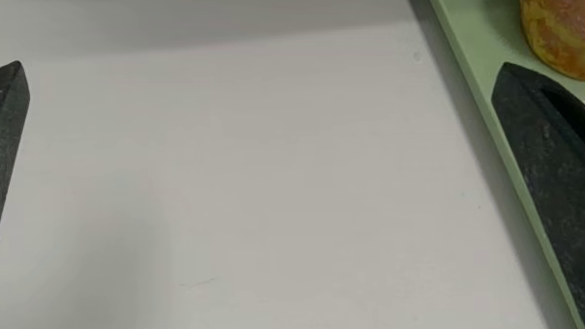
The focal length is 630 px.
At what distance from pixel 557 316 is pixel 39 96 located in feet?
0.829

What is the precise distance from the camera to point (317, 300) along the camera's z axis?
0.271 metres

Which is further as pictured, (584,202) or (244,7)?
(244,7)

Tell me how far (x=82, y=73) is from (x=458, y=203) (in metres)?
0.192

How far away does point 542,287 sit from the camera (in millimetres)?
289

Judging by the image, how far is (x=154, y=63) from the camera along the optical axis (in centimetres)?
31.4

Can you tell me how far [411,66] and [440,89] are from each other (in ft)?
0.063

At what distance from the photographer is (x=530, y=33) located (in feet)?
1.125

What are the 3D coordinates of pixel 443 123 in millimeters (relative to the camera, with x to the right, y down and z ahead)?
(73, -21, 323)

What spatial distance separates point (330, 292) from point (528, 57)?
172 millimetres

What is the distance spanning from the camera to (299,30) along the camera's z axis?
1.109ft

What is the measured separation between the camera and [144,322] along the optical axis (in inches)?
10.03

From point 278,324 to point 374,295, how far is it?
0.043 meters

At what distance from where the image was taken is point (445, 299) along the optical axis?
0.918 ft

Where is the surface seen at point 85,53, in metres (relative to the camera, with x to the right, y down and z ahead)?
(-0.108, -0.057, 0.310)

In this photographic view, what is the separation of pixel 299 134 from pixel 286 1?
0.087 meters

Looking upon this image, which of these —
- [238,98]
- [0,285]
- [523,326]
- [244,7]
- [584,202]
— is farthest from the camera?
[244,7]

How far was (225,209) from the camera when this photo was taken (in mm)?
283

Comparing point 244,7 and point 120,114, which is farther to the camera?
point 244,7

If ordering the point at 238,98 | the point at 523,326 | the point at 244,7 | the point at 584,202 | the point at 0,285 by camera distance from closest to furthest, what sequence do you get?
the point at 584,202 → the point at 0,285 → the point at 523,326 → the point at 238,98 → the point at 244,7

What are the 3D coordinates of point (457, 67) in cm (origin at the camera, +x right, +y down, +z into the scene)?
(8.6, -5.2, 34.2)

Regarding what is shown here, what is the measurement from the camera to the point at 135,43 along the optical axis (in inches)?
12.53

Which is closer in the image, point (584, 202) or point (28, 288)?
point (584, 202)
